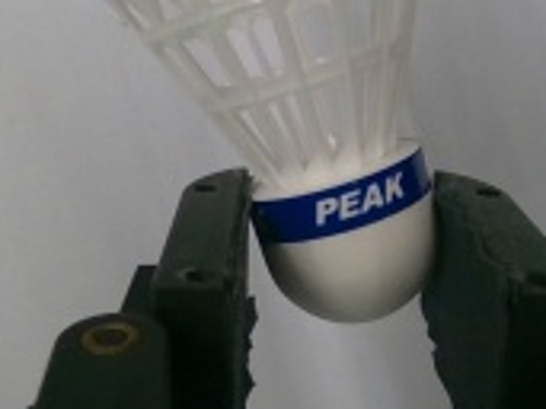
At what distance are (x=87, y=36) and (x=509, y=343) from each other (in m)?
0.150

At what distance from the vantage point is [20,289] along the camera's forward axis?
0.570 ft

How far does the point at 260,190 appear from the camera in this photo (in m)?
0.089

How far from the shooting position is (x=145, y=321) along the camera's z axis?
2.84 inches

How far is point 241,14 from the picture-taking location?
0.263ft

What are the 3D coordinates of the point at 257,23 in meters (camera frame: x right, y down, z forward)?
(-0.002, -0.021, 0.081)

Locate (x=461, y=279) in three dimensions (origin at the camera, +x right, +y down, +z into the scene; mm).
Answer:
(23, 9, 84)

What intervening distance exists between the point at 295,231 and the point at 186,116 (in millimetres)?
104

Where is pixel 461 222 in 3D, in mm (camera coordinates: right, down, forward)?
(23, 2, 85)

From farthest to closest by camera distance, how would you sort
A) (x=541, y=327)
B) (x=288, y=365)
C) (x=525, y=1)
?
(x=525, y=1)
(x=288, y=365)
(x=541, y=327)

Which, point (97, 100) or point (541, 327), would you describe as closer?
point (541, 327)

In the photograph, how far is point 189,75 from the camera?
84 millimetres

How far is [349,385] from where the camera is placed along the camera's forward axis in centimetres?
16.9

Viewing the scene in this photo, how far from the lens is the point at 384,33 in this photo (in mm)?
83

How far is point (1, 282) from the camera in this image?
0.570 feet

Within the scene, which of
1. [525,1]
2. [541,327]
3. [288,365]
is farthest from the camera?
[525,1]

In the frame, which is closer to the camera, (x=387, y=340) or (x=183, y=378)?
(x=183, y=378)

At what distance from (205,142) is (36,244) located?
0.050 metres

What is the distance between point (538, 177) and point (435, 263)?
10.0 cm

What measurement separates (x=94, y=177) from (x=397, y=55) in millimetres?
113

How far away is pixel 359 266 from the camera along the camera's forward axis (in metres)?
0.085

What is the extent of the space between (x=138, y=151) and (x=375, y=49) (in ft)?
0.354

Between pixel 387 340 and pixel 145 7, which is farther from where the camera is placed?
pixel 387 340
